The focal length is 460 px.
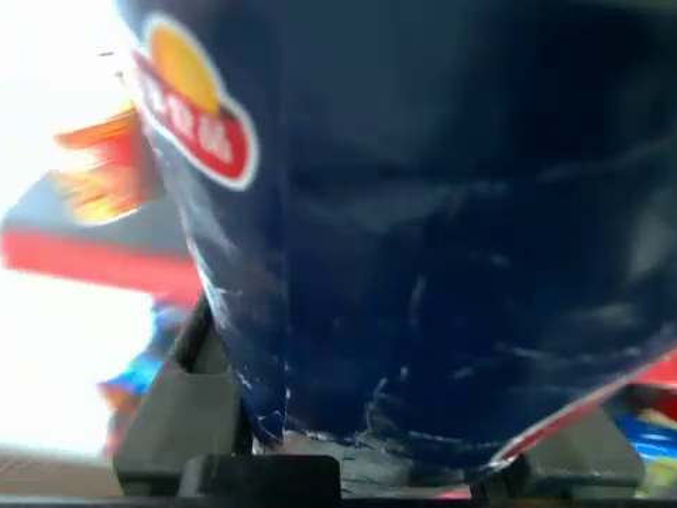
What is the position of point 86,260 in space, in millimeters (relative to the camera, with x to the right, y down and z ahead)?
(-220, 5, 389)

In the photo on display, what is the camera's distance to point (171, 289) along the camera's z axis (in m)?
0.395

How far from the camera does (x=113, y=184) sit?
0.388 meters

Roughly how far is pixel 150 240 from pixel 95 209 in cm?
5.4

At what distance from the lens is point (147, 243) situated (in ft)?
1.325

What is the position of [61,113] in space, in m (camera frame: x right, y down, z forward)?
(-0.216, -0.110, 0.346)

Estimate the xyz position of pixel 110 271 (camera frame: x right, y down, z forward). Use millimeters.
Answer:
(-199, 15, 391)

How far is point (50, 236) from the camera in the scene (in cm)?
39.1

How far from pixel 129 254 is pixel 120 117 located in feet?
0.377

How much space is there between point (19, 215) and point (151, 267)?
0.133 meters

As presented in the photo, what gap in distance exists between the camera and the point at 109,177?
38.0 cm

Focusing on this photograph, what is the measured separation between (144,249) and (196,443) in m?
0.362

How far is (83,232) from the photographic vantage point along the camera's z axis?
15.70 inches

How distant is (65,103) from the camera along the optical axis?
1.150 ft

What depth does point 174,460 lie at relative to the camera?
0.068m

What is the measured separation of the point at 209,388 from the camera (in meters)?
0.080
